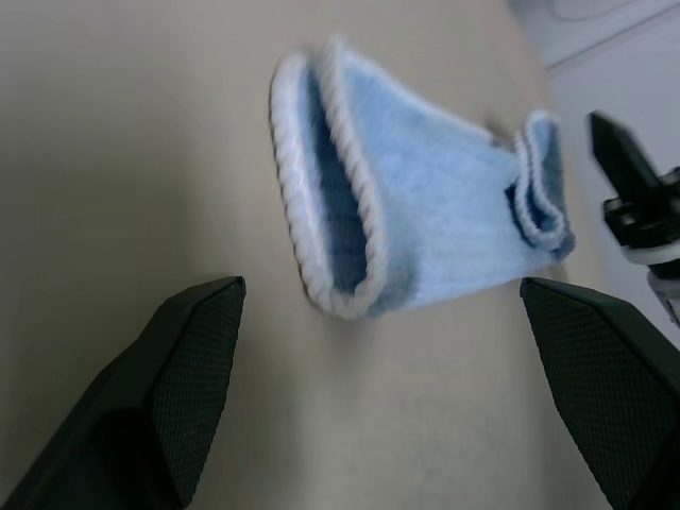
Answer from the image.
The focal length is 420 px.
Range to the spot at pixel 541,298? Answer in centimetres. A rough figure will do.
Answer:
9 cm or so.
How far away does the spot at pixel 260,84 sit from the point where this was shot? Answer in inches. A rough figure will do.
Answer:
5 in, roughly.
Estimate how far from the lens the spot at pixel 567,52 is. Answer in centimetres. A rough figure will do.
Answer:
Roughly 83 cm.
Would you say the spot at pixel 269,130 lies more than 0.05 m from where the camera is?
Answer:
Yep.
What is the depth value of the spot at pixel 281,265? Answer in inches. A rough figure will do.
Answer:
The camera is 5 in from the spot at pixel 281,265.
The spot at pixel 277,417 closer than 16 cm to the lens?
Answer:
Yep.
